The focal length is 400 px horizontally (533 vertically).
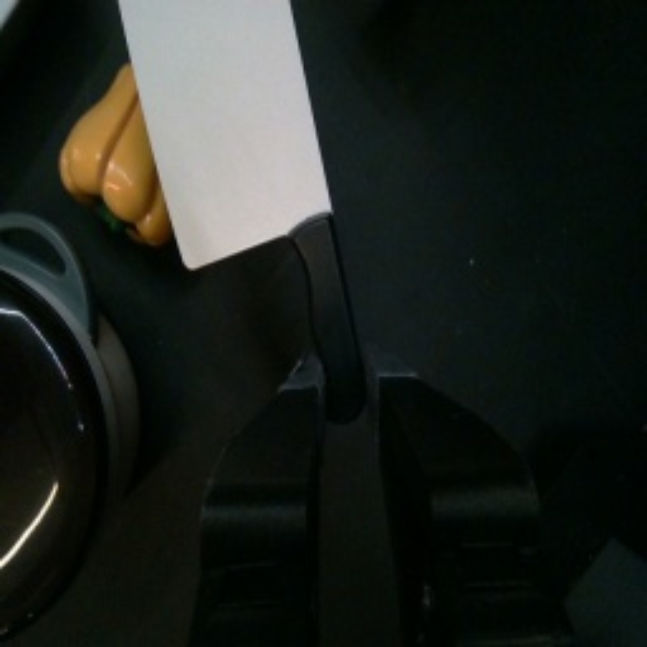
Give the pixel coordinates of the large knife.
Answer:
[253, 152]

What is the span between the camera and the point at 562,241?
0.227m

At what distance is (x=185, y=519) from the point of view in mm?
218

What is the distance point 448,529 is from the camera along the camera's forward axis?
0.072 meters

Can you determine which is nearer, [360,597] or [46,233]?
[46,233]

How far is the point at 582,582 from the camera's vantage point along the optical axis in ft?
0.674

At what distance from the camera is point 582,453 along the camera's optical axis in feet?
0.770

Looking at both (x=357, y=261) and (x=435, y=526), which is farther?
(x=357, y=261)

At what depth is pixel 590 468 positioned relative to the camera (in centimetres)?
23.6

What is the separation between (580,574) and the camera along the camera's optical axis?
8.21 inches

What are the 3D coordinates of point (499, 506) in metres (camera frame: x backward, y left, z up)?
(-0.072, -0.032, -0.025)

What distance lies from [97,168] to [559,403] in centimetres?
25.4

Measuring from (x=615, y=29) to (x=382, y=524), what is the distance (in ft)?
0.826

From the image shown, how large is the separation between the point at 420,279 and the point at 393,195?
3.8 cm

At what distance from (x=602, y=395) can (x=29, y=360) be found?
290 mm

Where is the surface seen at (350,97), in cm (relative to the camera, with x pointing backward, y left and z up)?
(-21.9, -1.5, 9.5)

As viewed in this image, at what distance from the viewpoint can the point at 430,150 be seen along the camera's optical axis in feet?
0.731

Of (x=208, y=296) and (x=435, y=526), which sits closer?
(x=435, y=526)
